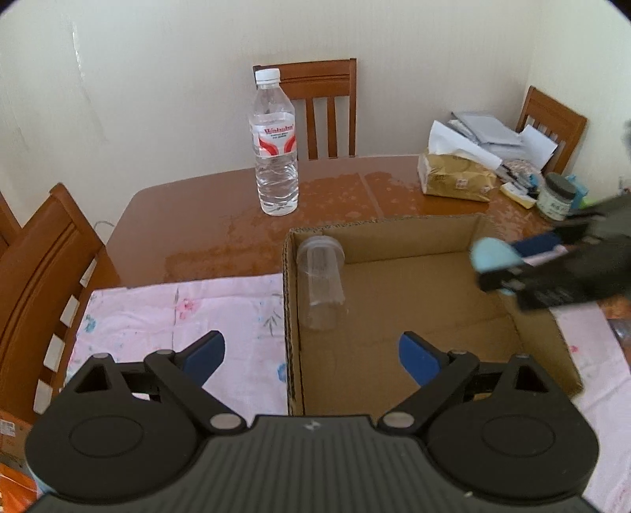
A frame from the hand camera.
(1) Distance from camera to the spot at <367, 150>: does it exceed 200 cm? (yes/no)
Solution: No
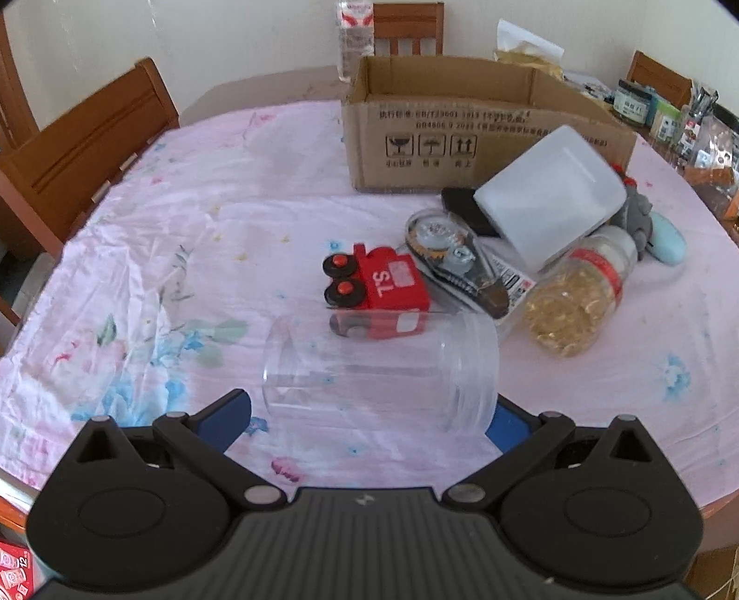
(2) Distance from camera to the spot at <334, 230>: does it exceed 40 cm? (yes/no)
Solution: No
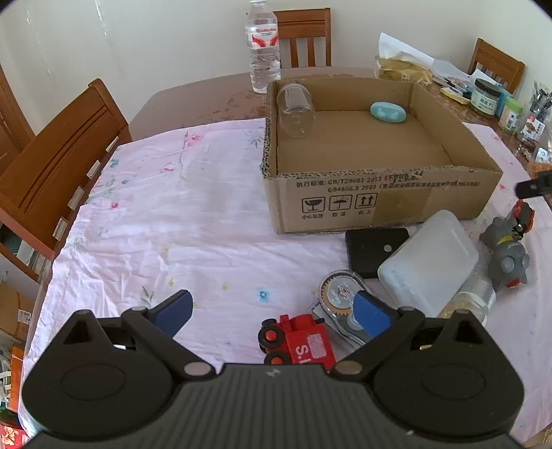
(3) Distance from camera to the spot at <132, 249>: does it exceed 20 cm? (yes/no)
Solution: Yes
